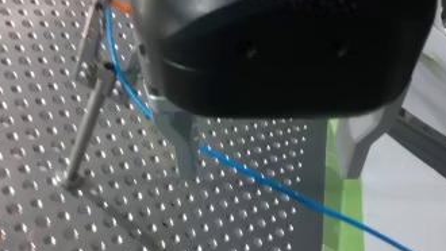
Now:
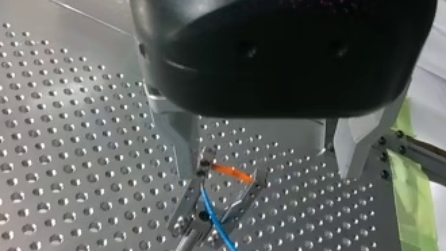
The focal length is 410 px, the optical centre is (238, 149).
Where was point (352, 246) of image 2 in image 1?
[280, 165]
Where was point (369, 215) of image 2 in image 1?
[303, 143]
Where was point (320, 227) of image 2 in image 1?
[253, 146]
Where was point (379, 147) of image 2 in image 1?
hidden
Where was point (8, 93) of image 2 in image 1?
out of view
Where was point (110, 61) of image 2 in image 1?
out of view
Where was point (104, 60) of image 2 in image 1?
out of view
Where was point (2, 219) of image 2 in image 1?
out of view
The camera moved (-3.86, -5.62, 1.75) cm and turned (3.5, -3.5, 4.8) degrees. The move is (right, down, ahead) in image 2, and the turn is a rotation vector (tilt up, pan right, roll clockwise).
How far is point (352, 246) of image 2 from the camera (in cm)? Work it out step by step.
Same point in image 1: (280, 165)
Lens distortion: small
Without the rotation = (280, 165) rotated by (-3.5, 3.5, -4.8) degrees = (308, 186)
Shift in y = 186 − 246 = -60 px
Pixels from centre = 186 − 149 = 37 px
Depth = (focal length × move down − pixels from centre × move ahead) / shift = (410 × (-5.62) − 37 × 1.75) / (-60) = (-2304.2 − 64.75) / (-60) = -2368.95 / (-60) = 39.5 cm
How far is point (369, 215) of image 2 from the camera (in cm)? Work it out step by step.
Same point in image 1: (303, 143)
Lens distortion: small
Without the rotation = (303, 143) rotated by (-3.5, 3.5, -4.8) degrees = (329, 162)
Shift in y = 162 − 215 = -53 px
Pixels from centre = 162 − 149 = 13 px
Depth = (focal length × move down − pixels from centre × move ahead) / shift = (410 × (-5.62) − 13 × 1.75) / (-53) = (-2304.2 − 22.75) / (-53) = -2326.95 / (-53) = 43.9 cm
